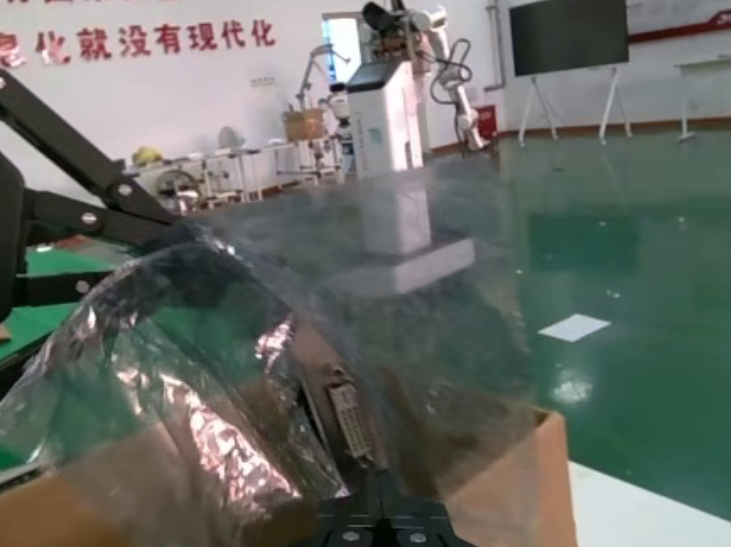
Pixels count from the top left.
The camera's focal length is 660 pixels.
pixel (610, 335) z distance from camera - 269.9 centimetres
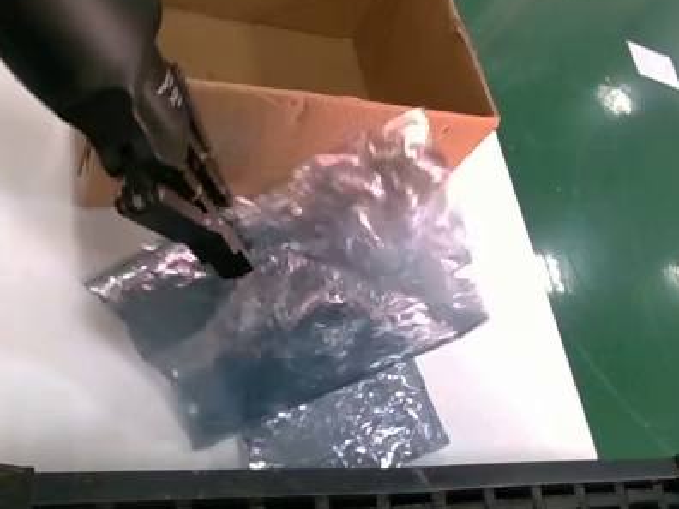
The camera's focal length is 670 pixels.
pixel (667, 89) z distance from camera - 264.6 centimetres
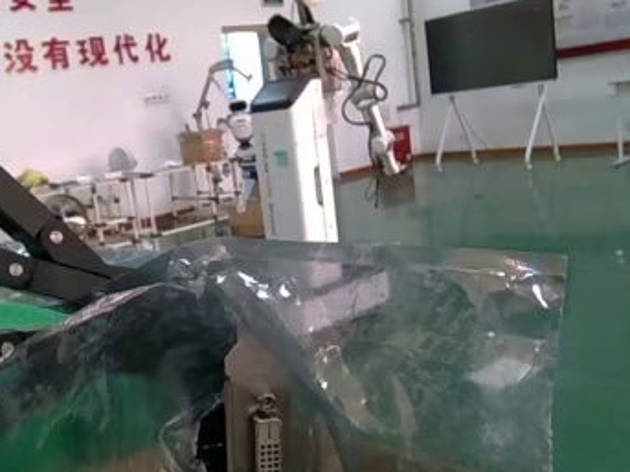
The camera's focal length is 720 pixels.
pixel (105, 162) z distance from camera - 592.5 centimetres
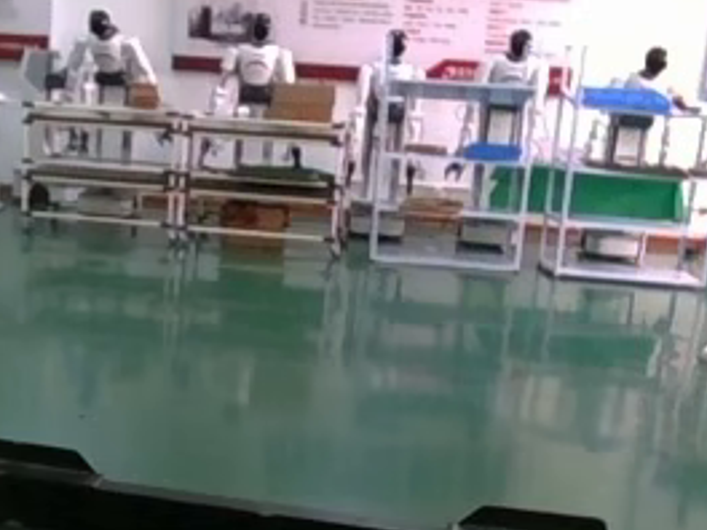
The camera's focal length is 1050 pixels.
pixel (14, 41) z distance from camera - 645.1 centimetres
